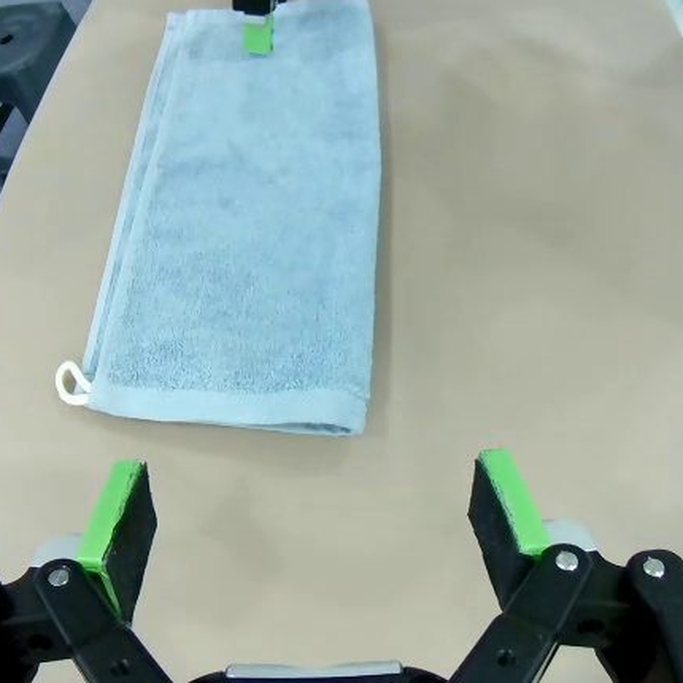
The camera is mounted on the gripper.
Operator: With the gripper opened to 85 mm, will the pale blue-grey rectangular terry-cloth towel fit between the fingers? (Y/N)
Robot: N
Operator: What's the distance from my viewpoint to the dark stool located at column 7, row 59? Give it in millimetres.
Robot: 1090
